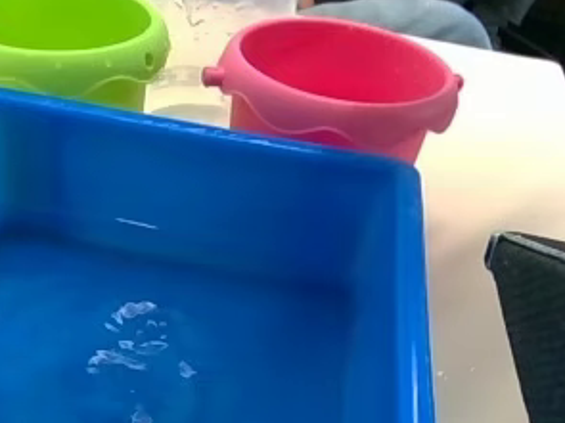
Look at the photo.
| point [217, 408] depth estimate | 270 mm |
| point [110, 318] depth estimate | 302 mm |
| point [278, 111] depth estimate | 341 mm |
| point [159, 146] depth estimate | 319 mm |
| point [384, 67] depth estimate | 420 mm |
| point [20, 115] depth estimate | 318 mm |
